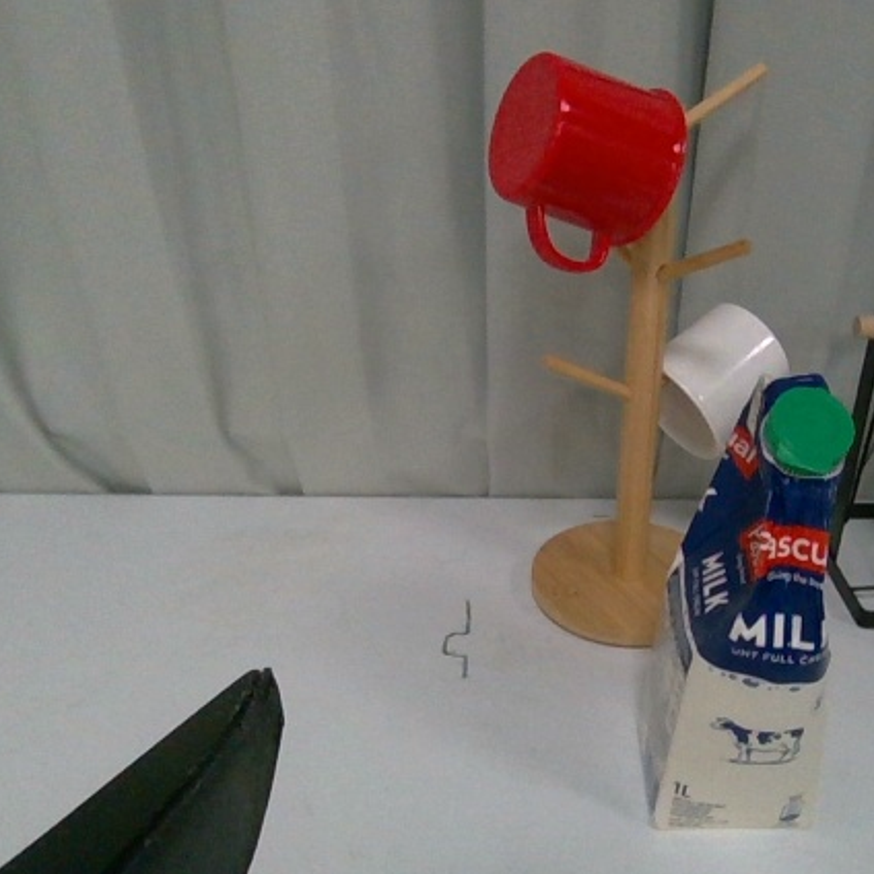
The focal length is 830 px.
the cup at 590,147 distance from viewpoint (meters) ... 0.35
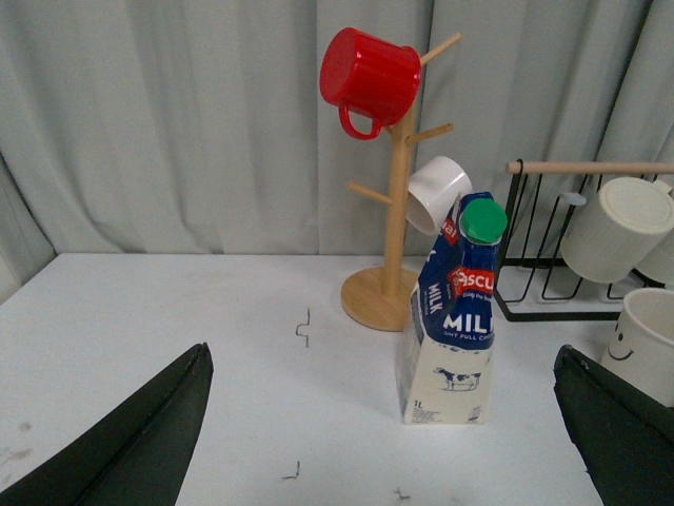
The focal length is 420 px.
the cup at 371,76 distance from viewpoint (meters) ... 0.35
